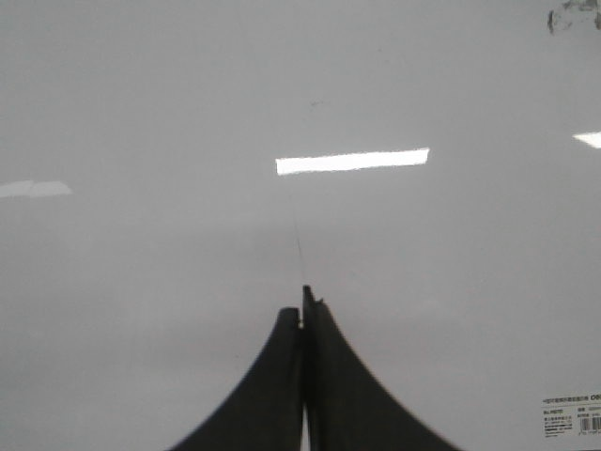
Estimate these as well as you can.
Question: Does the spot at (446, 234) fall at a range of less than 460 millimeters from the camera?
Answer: Yes

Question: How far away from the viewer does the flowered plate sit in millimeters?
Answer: Flowered plate not found

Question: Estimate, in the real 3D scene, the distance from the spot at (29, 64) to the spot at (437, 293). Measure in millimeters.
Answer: 315

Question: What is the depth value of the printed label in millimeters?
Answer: 311

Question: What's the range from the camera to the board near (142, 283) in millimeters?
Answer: 319

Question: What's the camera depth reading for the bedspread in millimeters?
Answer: Bedspread not visible

